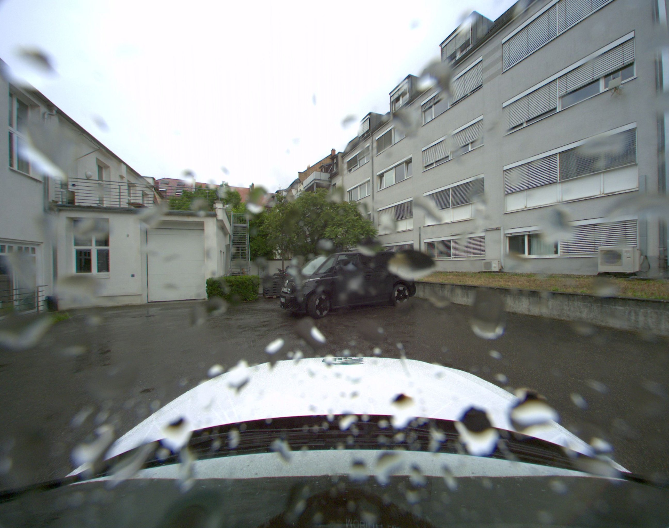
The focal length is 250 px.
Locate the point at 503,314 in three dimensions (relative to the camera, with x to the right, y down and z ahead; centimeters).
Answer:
(441, 138, 671)

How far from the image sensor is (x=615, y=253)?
8.67m

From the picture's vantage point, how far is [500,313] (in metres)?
6.90

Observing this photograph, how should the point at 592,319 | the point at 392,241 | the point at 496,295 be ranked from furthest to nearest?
1. the point at 392,241
2. the point at 496,295
3. the point at 592,319

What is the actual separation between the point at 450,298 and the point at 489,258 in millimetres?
5978

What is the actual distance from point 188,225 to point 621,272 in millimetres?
17467

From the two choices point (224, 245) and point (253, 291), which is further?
point (224, 245)

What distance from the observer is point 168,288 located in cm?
1165

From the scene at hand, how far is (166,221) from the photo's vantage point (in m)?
11.1

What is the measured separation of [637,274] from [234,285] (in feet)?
47.3

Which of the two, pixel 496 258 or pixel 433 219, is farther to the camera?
pixel 433 219

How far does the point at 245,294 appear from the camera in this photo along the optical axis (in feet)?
33.9

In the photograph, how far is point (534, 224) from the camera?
11.1 metres

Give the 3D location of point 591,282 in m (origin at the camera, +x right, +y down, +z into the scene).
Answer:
(7.30, 0.57, 7.23)

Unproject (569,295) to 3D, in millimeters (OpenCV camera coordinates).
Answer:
(5350, 757, 5814)

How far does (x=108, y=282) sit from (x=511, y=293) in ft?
48.0

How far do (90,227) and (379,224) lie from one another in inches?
704

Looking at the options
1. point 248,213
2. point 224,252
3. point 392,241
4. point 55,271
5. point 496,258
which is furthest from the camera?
point 248,213

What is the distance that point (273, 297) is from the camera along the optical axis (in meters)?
11.1

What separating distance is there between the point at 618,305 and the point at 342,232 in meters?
18.0

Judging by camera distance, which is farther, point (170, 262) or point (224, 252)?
point (224, 252)

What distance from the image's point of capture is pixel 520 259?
11.7 metres

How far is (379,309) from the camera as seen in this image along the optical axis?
26.5ft
